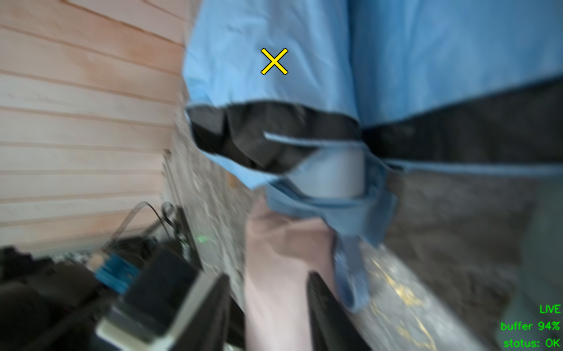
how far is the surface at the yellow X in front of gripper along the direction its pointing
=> 1.3 centimetres
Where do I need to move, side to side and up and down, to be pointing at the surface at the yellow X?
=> right 0.1 centimetres, up 9.0 centimetres
